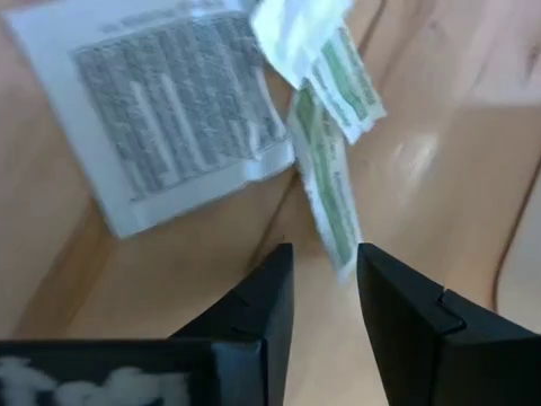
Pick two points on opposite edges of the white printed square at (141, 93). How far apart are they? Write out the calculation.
Physical size ≈ 4.9 cm
Opposite edges: (61, 128), (256, 45)
Size in pixels = √((256 − 61)² + (128 − 45)²) = 212 px
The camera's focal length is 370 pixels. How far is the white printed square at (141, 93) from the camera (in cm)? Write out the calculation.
Distance = focal length × physical size ÷ size in pixels = 370 × 4.9 ÷ 212 = 8.6 cm
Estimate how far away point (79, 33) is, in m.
0.076
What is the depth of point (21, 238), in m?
0.076
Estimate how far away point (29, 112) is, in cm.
7.4
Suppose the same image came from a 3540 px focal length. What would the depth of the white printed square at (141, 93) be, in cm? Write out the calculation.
Distance = focal length × physical size ÷ size in pixels = 3540 × 4.9 ÷ 212 = 81.8 cm
